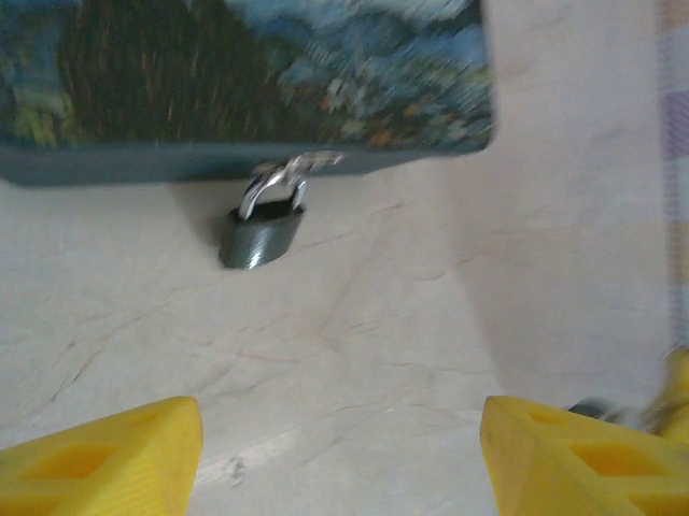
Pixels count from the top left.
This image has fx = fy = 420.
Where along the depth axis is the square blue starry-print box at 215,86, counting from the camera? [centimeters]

Roughly 10.3 centimeters.

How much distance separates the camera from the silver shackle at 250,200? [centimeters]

Roughly 15.2 centimeters.

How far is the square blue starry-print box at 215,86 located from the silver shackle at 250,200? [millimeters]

Roughly 53 millimeters.

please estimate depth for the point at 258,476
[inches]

Roughly 7.5 inches.

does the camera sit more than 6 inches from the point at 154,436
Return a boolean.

False

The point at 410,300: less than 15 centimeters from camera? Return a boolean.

False

